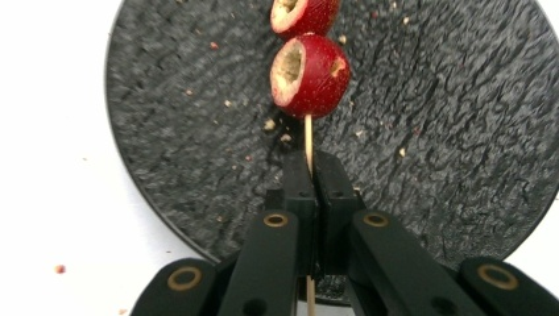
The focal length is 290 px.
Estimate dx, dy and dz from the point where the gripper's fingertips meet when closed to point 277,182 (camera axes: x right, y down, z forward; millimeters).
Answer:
(-11, 3, 7)

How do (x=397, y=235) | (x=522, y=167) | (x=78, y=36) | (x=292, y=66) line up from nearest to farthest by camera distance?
(x=397, y=235) → (x=292, y=66) → (x=522, y=167) → (x=78, y=36)

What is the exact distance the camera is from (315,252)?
0.083 m

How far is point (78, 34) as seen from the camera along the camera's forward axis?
15.0 cm

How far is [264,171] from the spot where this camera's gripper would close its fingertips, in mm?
18

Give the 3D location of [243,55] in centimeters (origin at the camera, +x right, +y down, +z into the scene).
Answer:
(-1.8, -5.0, 13.9)

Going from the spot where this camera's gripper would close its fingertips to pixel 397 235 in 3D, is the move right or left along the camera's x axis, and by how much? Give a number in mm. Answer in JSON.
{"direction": "right", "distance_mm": 17}

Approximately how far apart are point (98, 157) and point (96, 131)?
0.013 meters

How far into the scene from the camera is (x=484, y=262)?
0.059 meters

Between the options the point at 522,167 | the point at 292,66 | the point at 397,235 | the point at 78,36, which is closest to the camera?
the point at 397,235

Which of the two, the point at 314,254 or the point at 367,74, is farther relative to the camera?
the point at 367,74

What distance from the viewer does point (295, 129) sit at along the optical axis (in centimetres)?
13.1

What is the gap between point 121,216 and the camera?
0.413 feet

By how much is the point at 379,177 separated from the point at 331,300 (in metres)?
0.061

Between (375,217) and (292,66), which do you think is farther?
(292,66)

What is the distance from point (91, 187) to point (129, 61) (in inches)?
2.33

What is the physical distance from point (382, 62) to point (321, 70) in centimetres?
7.0

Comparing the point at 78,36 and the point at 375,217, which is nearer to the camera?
the point at 375,217

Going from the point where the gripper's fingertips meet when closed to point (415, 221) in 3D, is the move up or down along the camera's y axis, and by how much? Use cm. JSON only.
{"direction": "down", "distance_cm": 1.9}

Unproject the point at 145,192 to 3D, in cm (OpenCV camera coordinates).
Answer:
(-5.0, 1.3, 10.6)

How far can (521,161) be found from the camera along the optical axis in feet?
0.404

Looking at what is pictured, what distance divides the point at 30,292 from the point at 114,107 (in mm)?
83

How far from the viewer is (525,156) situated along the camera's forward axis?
0.124 meters

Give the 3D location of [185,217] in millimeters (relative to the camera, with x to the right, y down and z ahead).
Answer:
(-35, 22, 106)

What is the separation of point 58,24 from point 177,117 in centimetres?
9.5

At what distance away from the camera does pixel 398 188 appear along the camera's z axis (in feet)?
0.406

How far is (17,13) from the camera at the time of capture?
151mm
